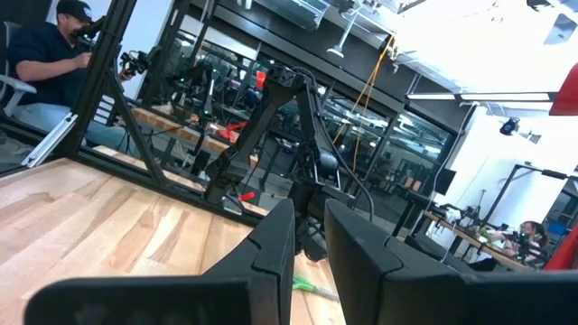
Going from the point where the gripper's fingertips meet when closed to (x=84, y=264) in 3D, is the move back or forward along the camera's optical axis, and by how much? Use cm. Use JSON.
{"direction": "forward", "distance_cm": 29.6}

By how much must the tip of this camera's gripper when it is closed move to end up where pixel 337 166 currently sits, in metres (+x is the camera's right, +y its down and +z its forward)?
(0.085, -0.008, 0.462)

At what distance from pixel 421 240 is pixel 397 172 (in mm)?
1562

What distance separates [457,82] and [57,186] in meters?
4.925

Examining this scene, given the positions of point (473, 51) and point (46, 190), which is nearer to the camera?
point (46, 190)

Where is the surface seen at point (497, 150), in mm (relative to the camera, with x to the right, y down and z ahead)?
(3166, -159, 4403)

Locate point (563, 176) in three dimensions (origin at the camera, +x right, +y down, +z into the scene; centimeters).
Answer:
(326.7, 18.7, 345.2)

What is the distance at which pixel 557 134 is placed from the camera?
4.066m

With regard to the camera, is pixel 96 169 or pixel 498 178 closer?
pixel 96 169

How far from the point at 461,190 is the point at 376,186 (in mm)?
1263

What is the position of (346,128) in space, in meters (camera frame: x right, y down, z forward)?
(0.911, -0.501, 4.582)

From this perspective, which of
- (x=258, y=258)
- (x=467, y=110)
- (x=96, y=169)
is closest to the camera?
(x=258, y=258)

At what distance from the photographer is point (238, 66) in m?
4.141

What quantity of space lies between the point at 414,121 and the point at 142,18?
4.089 meters

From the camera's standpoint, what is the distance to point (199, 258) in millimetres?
546

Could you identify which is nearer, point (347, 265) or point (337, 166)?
point (347, 265)

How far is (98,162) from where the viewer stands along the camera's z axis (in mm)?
705

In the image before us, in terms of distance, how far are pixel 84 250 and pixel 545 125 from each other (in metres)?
5.520

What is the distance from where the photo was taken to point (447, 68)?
4127 millimetres

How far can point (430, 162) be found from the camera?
4.808 m

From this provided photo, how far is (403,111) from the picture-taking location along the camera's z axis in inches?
184.02

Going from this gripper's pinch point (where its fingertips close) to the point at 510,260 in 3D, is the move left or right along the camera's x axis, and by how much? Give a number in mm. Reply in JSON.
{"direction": "right", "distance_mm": 2119}

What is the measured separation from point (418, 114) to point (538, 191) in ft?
6.167

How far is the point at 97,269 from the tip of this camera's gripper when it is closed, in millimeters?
430

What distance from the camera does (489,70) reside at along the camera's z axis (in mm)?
3711

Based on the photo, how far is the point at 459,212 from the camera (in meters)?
3.527

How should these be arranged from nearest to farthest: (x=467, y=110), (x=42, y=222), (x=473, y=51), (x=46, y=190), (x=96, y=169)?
1. (x=42, y=222)
2. (x=46, y=190)
3. (x=96, y=169)
4. (x=473, y=51)
5. (x=467, y=110)
